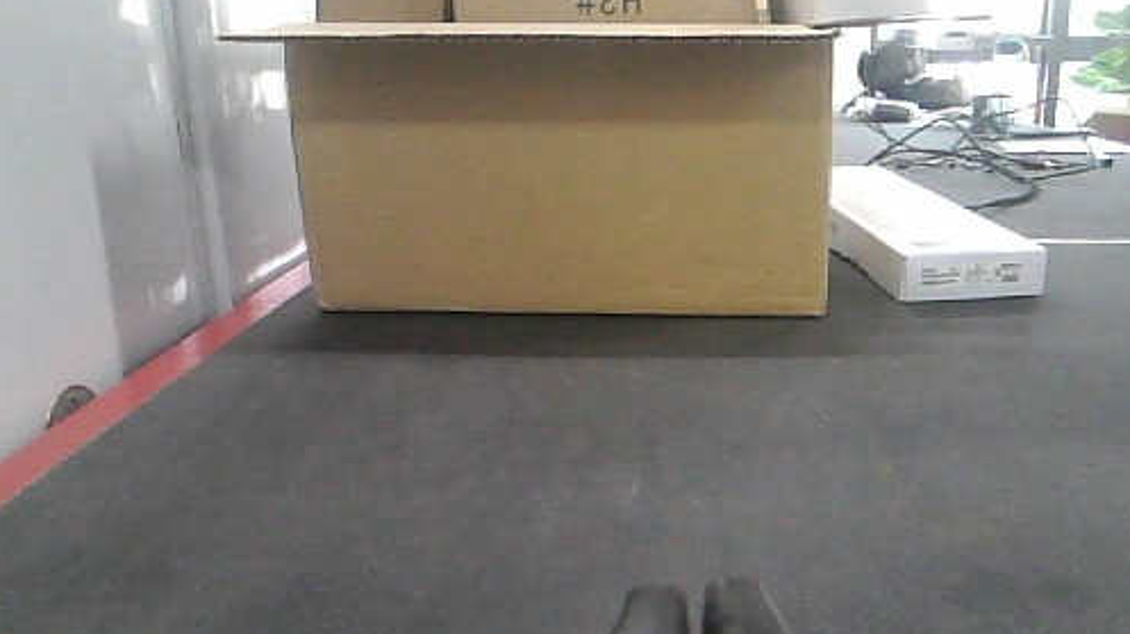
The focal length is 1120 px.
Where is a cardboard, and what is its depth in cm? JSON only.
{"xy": [492, 167], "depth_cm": 95.5}
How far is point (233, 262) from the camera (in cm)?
109.6
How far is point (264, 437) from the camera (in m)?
0.718
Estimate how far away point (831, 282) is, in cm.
111.1
